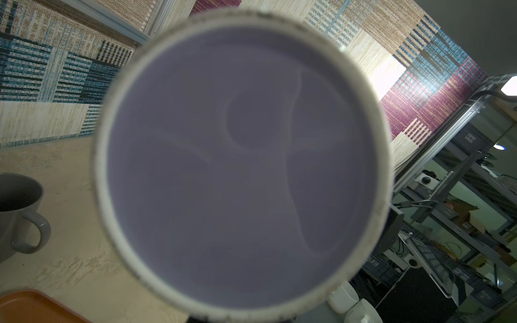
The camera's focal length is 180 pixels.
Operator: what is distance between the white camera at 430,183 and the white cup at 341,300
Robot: 51.6 centimetres
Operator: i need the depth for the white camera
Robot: 62.6 centimetres
